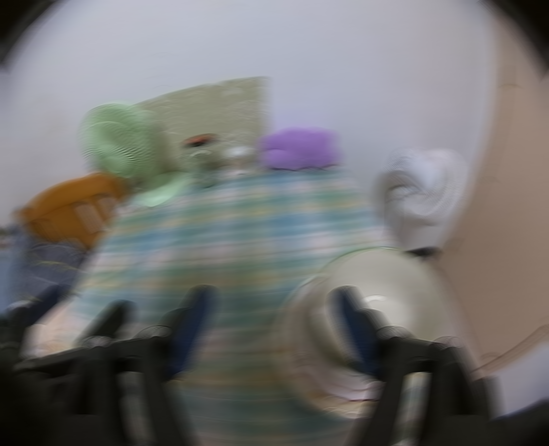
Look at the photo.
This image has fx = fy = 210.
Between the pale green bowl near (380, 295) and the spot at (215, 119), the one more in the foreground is the pale green bowl near (380, 295).
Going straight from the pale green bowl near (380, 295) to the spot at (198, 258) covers 12.4 inches.
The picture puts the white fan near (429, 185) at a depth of 20.7 inches.
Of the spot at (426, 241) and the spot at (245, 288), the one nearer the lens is the spot at (245, 288).
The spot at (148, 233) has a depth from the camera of 17.5 inches.
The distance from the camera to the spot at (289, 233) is 16.2 inches.
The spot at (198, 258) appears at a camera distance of 15.0 inches.
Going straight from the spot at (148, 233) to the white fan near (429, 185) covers 32.1 inches.
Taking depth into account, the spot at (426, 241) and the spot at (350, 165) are 32.8 inches apart.
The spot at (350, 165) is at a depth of 27.5 inches.
